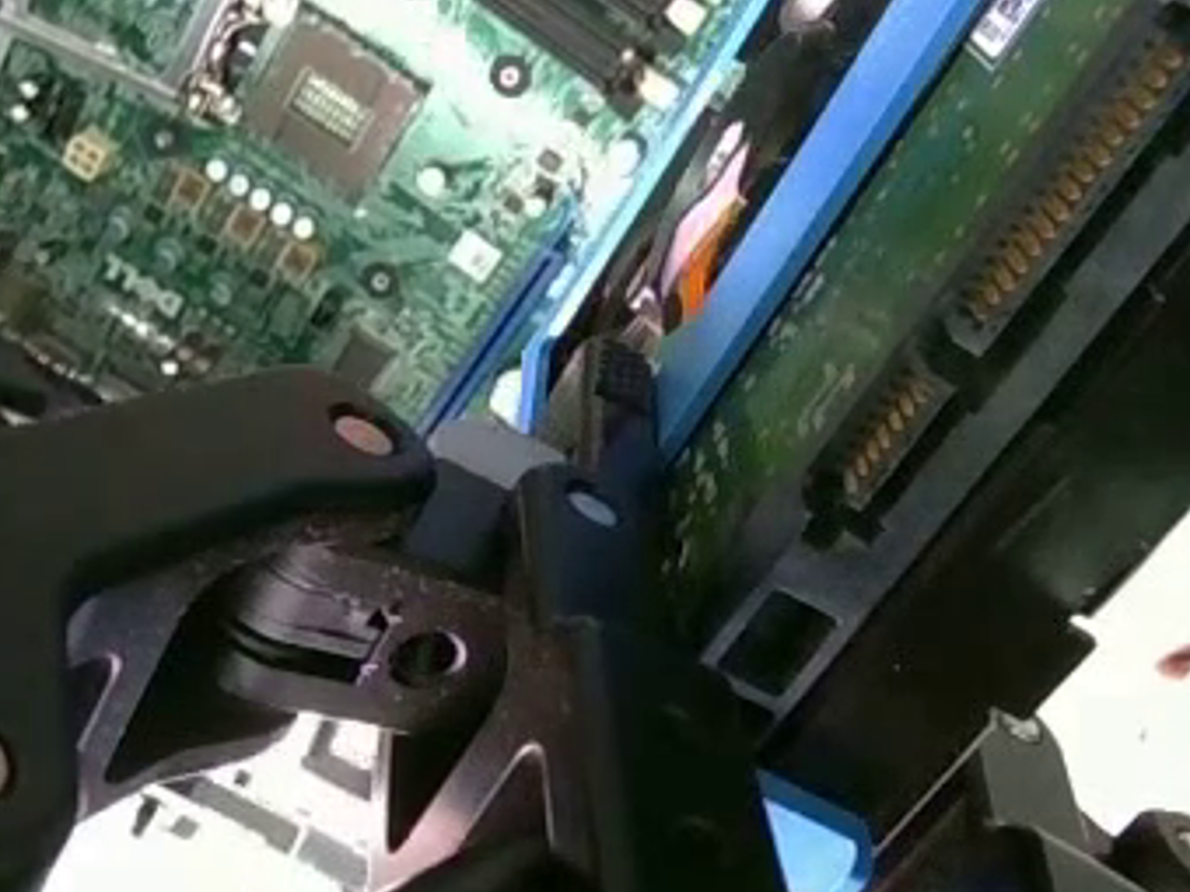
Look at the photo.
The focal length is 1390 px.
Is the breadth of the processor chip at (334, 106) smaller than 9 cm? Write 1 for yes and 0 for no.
1

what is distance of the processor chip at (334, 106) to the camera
39.8 cm

